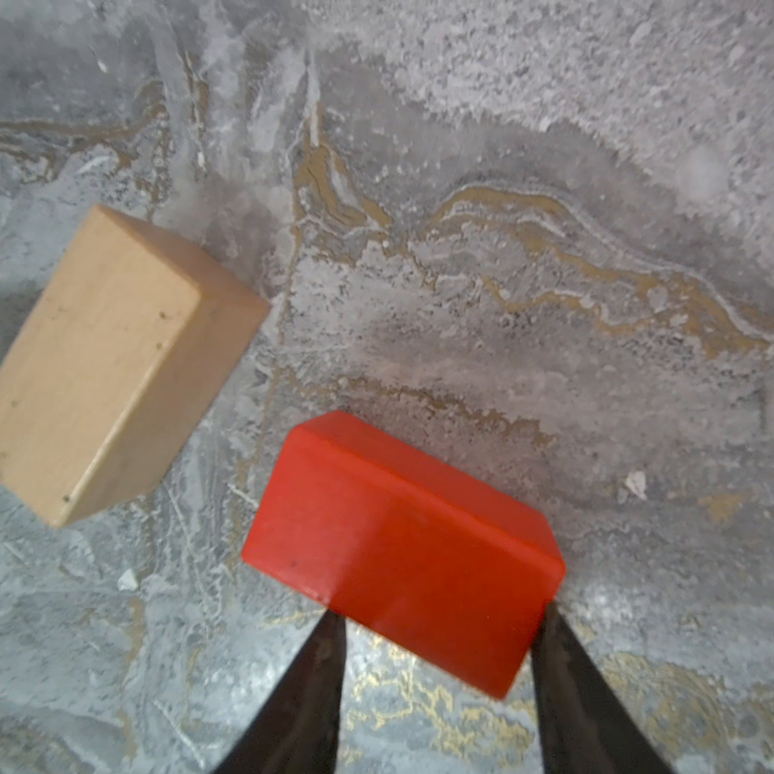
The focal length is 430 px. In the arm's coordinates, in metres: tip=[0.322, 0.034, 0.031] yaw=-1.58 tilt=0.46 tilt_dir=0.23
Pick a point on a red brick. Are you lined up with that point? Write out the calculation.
Red brick: pixel (398, 536)
Where the gripper would land: (445, 628)
Error right in the picture ≈ -0.008 m
Error up in the picture ≈ 0.023 m
Picture right, in the arm's axes = (cos(yaw), sin(yaw)) = (cos(-1.58), sin(-1.58)) = (-0.009, -1.000)
Picture up, in the arm's axes = (-sin(yaw), cos(yaw)) = (1.000, -0.009)
Move = error right · picture right + error up · picture up = -0.008 · (-0.009, -1.000) + 0.023 · (1.000, -0.009) = (0.023, 0.008) m
Target = tip + move = (0.322, 0.034) + (0.023, 0.008) = (0.345, 0.042) m
Distance to move = √(0.023² + 0.008²) = 0.024 m
Lined up (within 0.02 m)? 0.024 ≥ 0.02, so no
